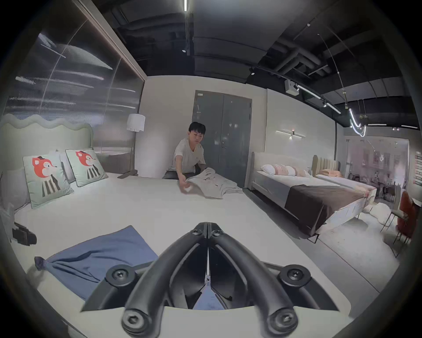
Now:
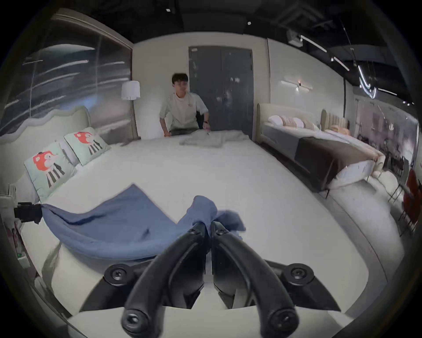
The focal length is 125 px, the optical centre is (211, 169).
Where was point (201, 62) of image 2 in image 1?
[205, 107]
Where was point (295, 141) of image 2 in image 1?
[286, 189]
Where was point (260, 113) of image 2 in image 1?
[254, 161]
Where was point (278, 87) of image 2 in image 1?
[273, 137]
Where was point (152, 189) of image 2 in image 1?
[149, 235]
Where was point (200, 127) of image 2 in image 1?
[196, 172]
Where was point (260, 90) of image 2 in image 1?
[256, 138]
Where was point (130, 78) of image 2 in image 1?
[138, 110]
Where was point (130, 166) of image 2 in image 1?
[127, 204]
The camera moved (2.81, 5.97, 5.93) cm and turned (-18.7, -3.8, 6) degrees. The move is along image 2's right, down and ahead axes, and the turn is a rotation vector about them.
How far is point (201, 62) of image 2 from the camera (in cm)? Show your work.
Same point in image 1: (205, 107)
Lens distortion: too large to triangulate
Depth by eye ≈ 205.0 cm
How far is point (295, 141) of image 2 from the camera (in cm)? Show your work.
Same point in image 1: (286, 189)
Lens distortion: too large to triangulate
Depth by eye ≈ 148.2 cm
